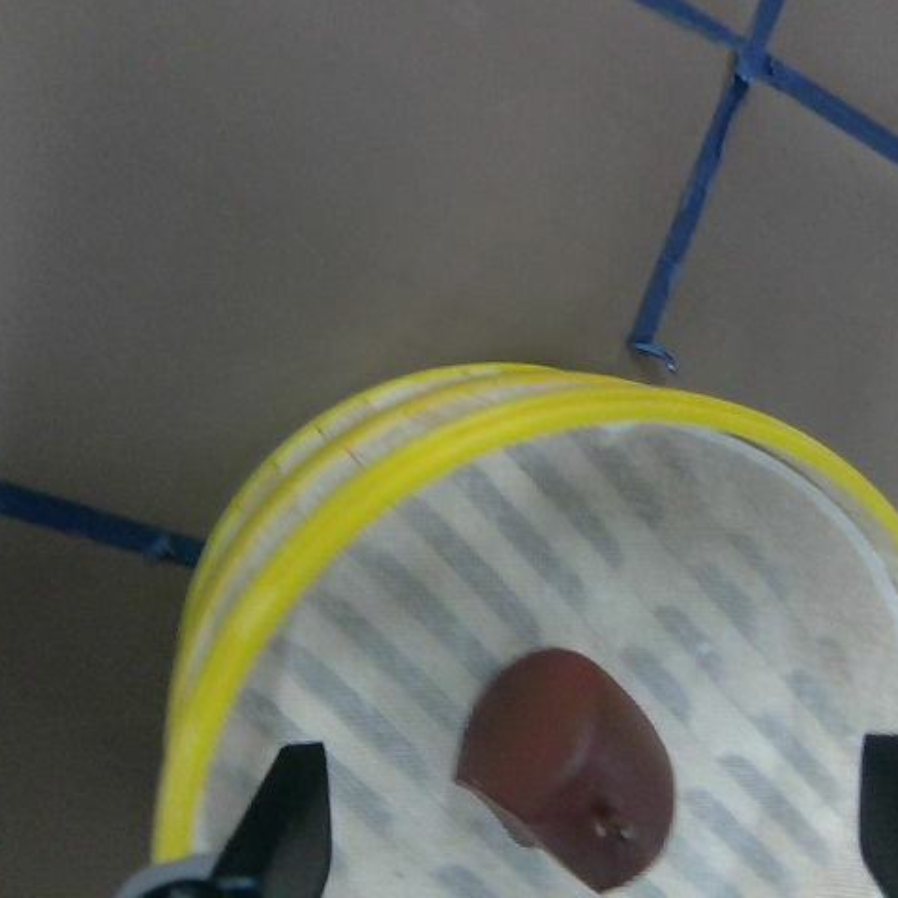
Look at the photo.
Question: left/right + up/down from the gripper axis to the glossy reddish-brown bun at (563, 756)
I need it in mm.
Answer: Left by 2 millimetres, then down by 25 millimetres.

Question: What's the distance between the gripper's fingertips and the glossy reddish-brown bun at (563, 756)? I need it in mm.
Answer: About 60 millimetres.

